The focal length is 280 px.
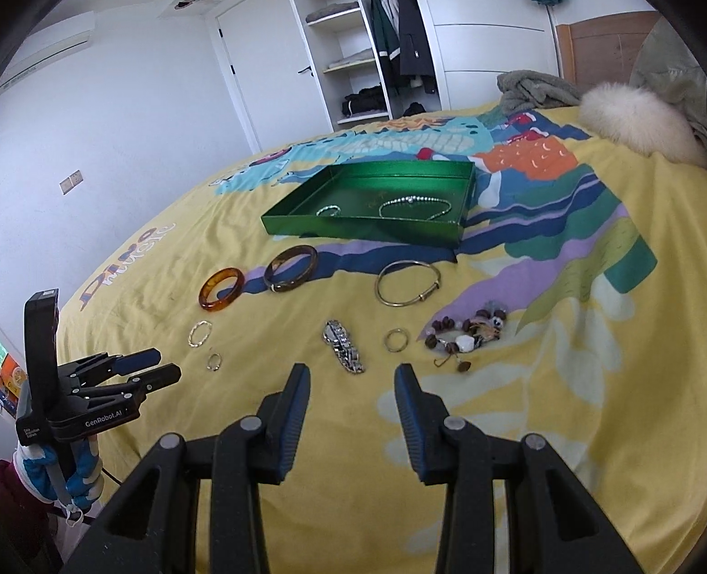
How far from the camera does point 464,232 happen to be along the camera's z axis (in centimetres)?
31.7

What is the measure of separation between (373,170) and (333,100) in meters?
1.462

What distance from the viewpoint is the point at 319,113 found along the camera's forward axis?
203.9cm

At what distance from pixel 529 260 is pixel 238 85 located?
9.421 ft

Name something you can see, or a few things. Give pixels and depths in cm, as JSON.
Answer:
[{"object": "green tray", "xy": [371, 221], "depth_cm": 33.3}, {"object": "silver clip", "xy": [343, 346], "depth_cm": 24.1}]

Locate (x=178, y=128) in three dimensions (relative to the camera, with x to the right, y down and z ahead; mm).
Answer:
(-1413, -1303, 1655)

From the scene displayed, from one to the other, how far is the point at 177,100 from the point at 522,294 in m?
2.605

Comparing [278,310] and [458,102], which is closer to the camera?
[278,310]

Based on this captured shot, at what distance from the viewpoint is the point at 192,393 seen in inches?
9.49

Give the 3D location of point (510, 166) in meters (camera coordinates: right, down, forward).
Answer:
(0.277, -0.217, 0.403)

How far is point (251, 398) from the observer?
0.730ft

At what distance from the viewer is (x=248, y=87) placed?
1.978 metres

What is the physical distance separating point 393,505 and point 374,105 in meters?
1.925

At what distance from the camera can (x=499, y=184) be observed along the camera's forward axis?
357 mm

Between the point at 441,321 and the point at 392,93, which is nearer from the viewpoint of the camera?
the point at 441,321

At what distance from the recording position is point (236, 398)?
0.739ft

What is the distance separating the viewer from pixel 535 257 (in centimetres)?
24.5

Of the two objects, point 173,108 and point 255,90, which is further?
point 255,90
